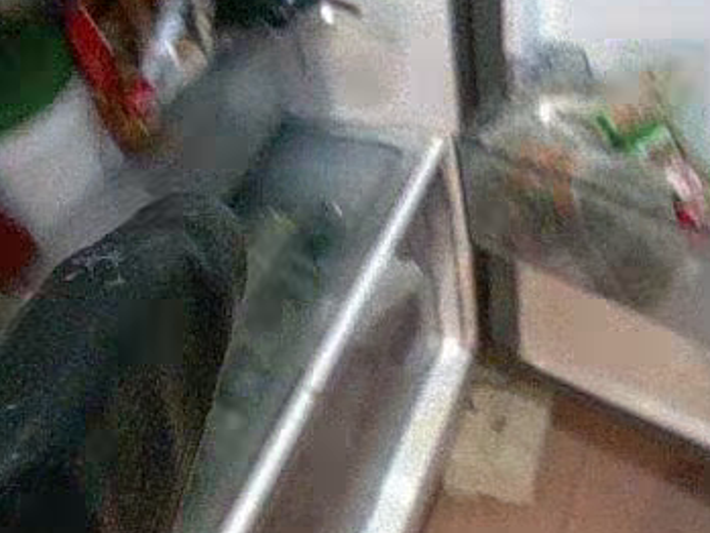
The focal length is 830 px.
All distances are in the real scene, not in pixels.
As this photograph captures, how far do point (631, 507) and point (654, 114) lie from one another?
0.523 meters

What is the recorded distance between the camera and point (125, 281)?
76 millimetres

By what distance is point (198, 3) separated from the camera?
0.524m

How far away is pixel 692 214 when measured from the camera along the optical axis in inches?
18.02

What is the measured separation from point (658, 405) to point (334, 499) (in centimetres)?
30.7

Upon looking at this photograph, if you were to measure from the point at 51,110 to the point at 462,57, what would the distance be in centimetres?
28.0

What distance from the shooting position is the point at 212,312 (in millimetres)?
91

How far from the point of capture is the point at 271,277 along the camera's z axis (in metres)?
0.609

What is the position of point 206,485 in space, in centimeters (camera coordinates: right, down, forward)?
(-8.4, 12.7, 50.9)

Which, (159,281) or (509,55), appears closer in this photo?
(159,281)

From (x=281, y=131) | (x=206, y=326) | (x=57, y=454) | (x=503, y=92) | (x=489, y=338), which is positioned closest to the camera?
(x=57, y=454)

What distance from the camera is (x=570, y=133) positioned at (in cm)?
47.2

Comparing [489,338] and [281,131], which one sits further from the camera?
[489,338]

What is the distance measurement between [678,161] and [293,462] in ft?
0.957

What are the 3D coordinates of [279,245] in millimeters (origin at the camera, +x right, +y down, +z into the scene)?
(-54, -17, 628)

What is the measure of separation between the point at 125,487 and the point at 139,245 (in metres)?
0.023

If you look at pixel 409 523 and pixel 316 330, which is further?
pixel 409 523

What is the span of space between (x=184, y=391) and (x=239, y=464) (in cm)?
44.4

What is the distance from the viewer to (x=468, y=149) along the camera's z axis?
1.554ft

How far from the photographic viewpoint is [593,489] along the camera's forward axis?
2.850 feet

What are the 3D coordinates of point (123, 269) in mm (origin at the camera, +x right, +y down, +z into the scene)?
(-21, 0, 78)

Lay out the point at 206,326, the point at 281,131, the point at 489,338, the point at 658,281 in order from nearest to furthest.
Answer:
the point at 206,326 < the point at 658,281 < the point at 281,131 < the point at 489,338

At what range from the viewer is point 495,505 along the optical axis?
2.877 ft
